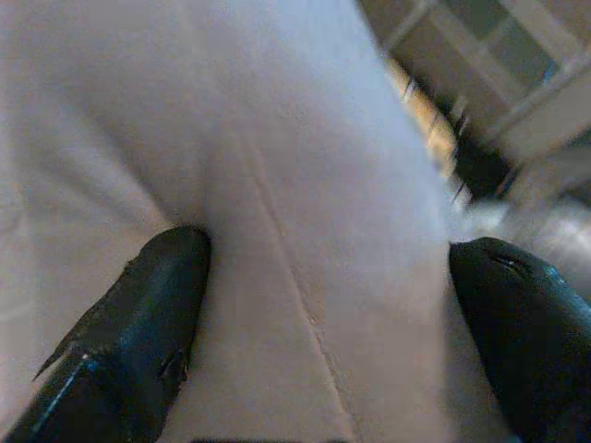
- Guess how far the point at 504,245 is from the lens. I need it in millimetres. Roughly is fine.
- ~85 mm
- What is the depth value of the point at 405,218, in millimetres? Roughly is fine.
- ~93 mm
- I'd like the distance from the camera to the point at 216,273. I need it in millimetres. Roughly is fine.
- ~90 mm
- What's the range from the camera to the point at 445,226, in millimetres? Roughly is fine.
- ~98 mm
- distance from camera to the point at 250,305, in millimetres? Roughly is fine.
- ~86 mm
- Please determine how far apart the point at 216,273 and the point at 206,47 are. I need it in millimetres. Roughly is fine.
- ~53 mm
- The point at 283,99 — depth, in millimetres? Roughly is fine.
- ~90 mm
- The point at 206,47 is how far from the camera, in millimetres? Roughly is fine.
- ~87 mm
